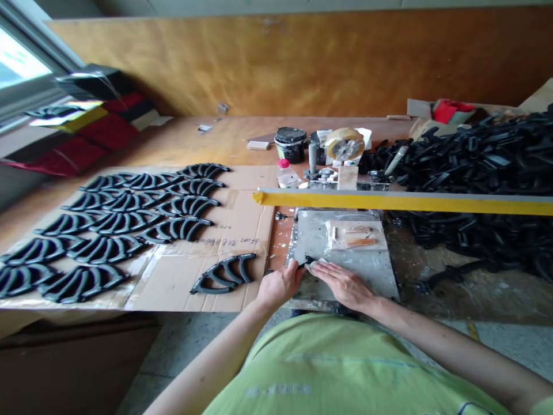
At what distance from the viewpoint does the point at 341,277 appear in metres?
0.36

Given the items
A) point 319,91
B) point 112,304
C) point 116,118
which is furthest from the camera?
point 116,118

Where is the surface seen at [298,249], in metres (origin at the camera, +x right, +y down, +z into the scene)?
(0.063, 0.153, 0.484)

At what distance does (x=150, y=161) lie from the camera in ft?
3.27

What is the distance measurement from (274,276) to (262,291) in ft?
0.14

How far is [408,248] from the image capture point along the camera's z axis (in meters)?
0.48

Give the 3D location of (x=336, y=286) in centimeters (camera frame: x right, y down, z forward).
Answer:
(12.0, 21.0, 34.5)

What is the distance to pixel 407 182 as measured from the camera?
1.959 ft

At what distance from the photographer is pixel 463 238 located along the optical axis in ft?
1.37

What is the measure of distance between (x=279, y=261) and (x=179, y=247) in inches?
12.80

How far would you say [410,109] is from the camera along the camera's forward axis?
0.67 meters

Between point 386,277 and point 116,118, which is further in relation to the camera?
point 116,118

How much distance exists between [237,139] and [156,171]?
1.454 feet

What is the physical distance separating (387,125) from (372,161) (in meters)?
0.51

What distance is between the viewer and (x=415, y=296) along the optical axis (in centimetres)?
41.0

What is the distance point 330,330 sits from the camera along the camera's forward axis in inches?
11.63

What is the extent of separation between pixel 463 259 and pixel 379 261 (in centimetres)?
29.6

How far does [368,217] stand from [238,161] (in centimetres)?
66.7

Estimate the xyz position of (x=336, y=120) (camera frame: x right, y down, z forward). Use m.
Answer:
(0.361, -0.694, 1.027)

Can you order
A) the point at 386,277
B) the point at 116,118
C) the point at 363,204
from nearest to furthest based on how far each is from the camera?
1. the point at 363,204
2. the point at 386,277
3. the point at 116,118

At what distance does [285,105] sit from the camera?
1045mm

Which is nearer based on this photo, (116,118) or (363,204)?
(363,204)

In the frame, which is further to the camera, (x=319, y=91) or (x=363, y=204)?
(x=319, y=91)
